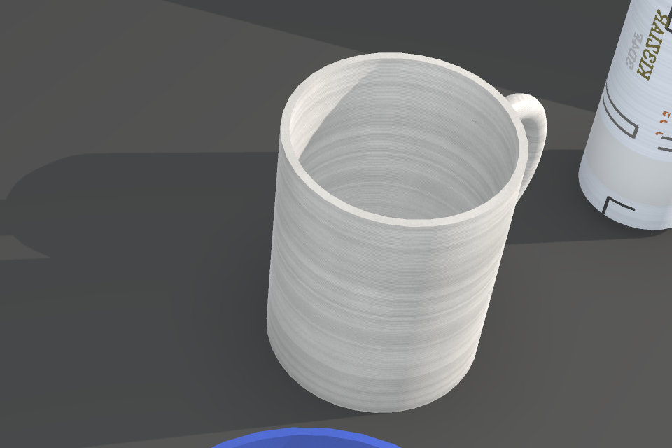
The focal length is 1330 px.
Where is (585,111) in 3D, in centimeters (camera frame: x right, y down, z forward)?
(11.5, -5.2, 61.3)

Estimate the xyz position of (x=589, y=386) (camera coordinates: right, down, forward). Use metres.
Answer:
(0.097, 0.062, 0.508)

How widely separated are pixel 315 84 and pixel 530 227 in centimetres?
14.4

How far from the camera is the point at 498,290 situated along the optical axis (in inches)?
21.10

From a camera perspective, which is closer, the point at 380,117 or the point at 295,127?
the point at 295,127

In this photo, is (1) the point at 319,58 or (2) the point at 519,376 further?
(1) the point at 319,58

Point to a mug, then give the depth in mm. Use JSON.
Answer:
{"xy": [379, 275], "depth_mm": 434}

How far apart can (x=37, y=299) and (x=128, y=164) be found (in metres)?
0.08

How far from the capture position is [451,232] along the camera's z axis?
0.42 m

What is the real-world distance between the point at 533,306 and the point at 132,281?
159 millimetres

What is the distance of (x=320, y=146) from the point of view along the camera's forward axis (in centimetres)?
48.8

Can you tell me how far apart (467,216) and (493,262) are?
4.0 centimetres

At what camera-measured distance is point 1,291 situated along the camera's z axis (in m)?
0.52

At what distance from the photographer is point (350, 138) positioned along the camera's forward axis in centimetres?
49.5

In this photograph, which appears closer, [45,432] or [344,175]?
[45,432]

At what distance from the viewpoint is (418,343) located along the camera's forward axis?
463 mm

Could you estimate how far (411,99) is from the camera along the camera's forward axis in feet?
1.58

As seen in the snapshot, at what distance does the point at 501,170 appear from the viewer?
1.538ft
